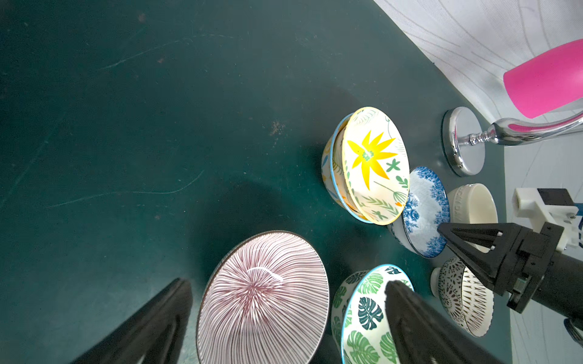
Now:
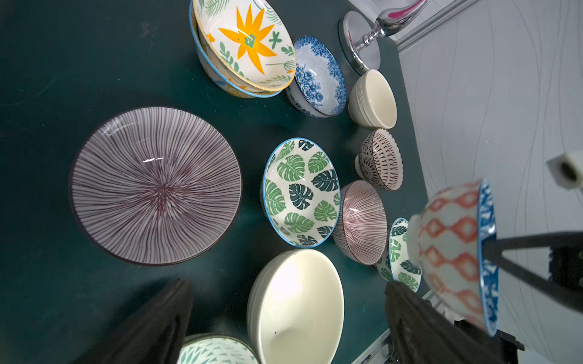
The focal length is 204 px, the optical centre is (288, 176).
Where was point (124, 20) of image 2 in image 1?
[262, 120]
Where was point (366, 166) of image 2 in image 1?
[449, 294]
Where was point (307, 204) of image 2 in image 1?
[374, 325]
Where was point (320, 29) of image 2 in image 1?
[423, 119]
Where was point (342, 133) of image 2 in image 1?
hidden
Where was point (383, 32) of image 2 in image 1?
[496, 139]
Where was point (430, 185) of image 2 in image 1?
[517, 318]
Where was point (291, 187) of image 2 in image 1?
[361, 300]
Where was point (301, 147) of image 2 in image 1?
[387, 271]
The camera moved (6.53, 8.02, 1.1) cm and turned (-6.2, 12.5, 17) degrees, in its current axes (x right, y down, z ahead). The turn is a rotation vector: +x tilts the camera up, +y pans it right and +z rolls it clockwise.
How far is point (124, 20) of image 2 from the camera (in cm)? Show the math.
Same point in image 1: (262, 120)
Lens distortion: small, but non-square pixels can throw off triangulation
Estimated depth ≈ 20.3 cm
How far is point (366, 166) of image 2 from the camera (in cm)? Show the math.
Same point in image 1: (449, 294)
Lens distortion: small, but non-square pixels can throw off triangulation
Estimated depth ≈ 35.4 cm
